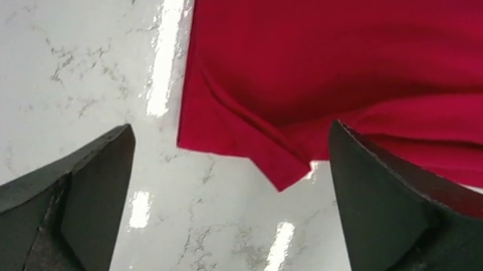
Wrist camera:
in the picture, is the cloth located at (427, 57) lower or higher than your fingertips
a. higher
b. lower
a
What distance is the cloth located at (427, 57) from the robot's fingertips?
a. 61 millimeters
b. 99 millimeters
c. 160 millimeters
c
